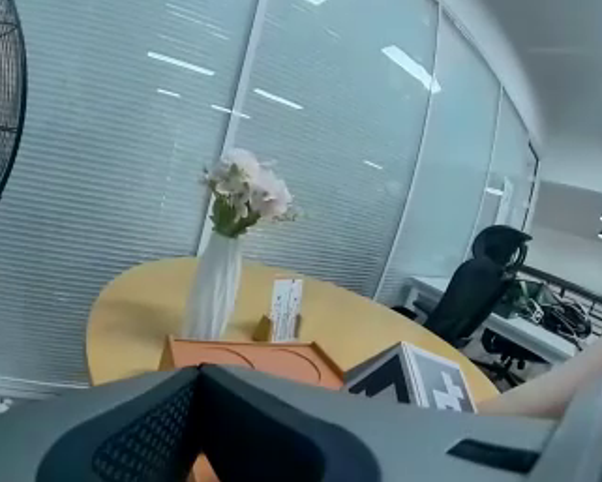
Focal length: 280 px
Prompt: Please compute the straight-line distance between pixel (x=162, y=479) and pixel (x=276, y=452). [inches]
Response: 1.6 inches

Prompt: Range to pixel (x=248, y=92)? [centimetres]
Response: 89.5 centimetres

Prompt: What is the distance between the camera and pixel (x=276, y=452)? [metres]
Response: 0.067 metres

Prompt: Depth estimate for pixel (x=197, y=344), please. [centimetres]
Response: 35.1 centimetres

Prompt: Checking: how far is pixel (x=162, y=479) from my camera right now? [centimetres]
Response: 6.9 centimetres

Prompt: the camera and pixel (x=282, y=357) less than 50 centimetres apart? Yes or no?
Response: Yes

